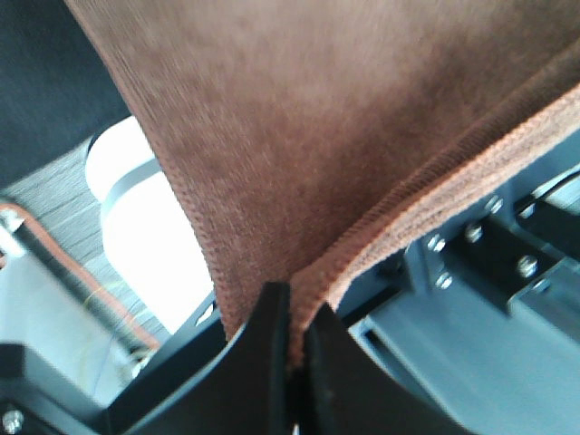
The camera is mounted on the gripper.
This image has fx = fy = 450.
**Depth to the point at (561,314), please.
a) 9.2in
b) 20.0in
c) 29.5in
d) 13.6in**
a) 9.2in

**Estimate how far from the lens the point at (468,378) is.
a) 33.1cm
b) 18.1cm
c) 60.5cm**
a) 33.1cm

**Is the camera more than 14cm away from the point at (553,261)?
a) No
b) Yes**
b) Yes

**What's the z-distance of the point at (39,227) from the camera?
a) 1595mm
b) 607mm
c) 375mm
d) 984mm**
d) 984mm

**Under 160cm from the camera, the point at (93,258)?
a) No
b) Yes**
b) Yes

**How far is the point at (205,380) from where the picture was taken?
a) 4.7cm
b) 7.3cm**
b) 7.3cm

